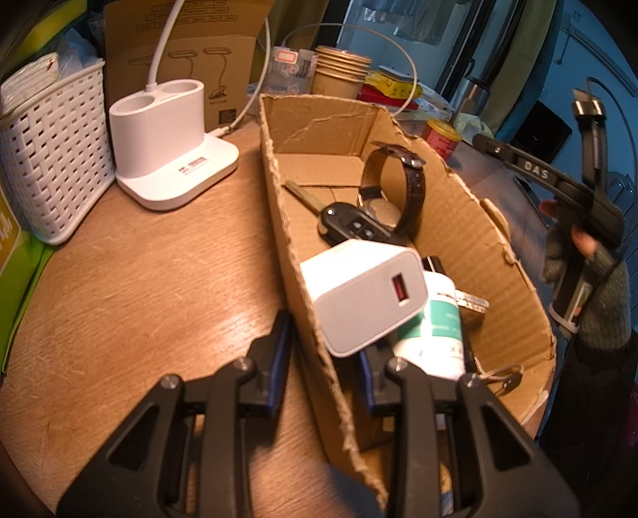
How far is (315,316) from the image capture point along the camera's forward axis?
0.074 metres

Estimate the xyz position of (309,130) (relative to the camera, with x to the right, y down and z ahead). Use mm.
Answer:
(-7, -125, 216)

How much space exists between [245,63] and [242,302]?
0.240 metres

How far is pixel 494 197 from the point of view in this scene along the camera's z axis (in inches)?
12.65

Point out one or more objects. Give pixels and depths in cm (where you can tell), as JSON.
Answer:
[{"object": "open cardboard box", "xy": [458, 223], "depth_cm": 14.9}, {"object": "white basket", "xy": [47, 152]}, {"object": "brown-strapped watch", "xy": [398, 174], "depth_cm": 18.8}, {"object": "white charger", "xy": [359, 294], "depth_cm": 8.5}, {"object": "car key", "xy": [351, 227], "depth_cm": 16.1}, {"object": "teal label", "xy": [438, 330], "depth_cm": 9.5}]

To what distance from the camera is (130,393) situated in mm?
84

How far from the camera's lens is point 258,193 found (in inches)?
7.45

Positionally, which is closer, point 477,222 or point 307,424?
point 307,424

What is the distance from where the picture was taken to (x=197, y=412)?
6.2 cm

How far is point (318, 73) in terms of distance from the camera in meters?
0.234

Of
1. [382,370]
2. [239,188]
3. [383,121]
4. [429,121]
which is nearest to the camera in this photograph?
[382,370]

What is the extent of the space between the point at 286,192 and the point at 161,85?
158mm

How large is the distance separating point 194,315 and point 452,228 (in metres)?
0.175

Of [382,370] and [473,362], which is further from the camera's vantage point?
[473,362]

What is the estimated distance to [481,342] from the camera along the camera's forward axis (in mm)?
128

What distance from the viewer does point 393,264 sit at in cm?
8.7

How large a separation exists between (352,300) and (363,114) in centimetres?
20.9

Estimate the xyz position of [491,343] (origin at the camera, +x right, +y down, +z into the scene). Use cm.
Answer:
(11.2, 5.5, 12.1)
